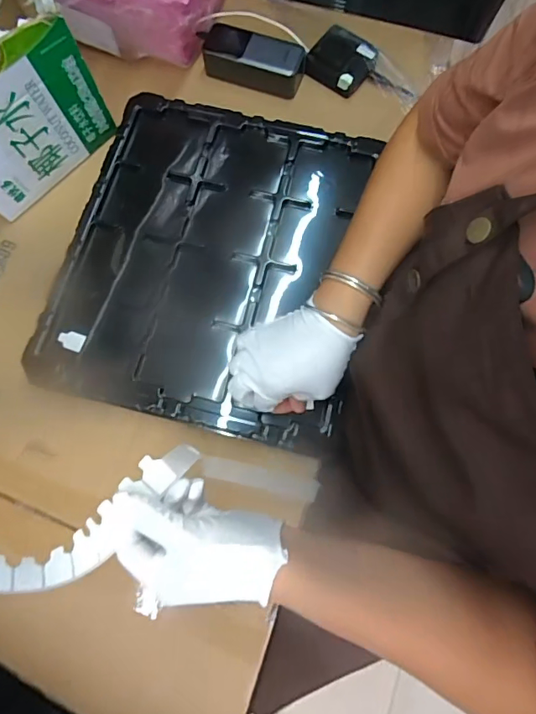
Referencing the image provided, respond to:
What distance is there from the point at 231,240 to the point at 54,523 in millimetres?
348

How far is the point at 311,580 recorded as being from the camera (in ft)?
1.272

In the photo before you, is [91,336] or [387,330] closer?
[387,330]

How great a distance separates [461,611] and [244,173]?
46.6 cm

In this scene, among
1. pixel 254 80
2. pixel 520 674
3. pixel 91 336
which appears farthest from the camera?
pixel 254 80

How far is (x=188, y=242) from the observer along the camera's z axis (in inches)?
21.17

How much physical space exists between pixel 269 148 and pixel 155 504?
16.40 inches

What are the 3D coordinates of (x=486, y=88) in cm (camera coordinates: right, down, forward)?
(14.8, -18.5, 29.4)

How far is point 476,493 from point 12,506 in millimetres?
455

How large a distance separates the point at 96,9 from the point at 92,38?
58mm

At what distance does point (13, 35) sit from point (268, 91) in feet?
1.072

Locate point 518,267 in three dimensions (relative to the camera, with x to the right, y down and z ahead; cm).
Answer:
(13.9, -5.4, 26.2)

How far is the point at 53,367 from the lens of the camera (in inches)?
20.44

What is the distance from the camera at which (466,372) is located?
30.0 cm

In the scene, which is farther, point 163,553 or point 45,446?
point 45,446

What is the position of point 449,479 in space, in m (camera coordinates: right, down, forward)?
(0.118, 0.071, 0.339)

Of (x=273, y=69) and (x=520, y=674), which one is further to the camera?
(x=273, y=69)

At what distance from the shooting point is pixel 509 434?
0.283 metres

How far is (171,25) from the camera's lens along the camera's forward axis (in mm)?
534

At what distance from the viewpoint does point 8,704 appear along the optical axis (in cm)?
48.2

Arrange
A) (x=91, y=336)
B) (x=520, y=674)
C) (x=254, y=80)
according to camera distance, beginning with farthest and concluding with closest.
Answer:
(x=254, y=80), (x=91, y=336), (x=520, y=674)

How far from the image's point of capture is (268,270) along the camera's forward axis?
0.539 meters

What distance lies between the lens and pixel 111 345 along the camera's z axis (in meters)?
0.533
